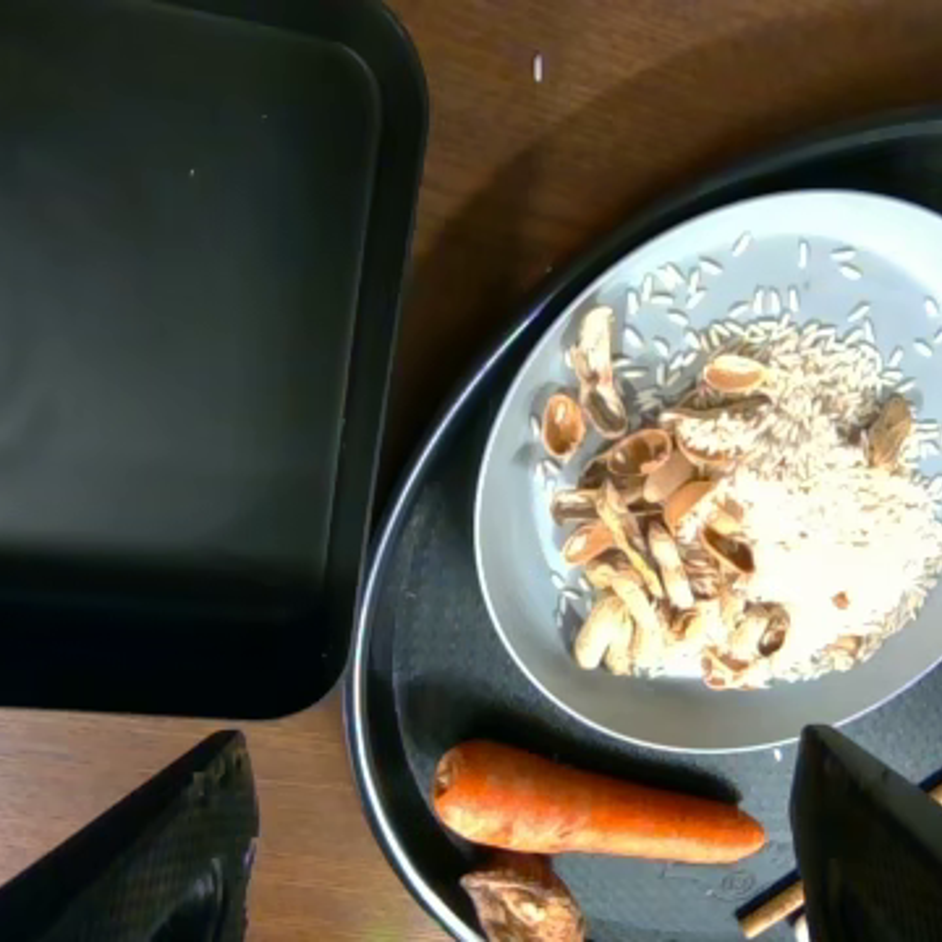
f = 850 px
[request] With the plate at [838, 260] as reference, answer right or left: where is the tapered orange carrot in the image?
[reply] left
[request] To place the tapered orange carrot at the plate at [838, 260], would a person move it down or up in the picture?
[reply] up
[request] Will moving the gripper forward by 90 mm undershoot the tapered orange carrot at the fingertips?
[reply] Yep.
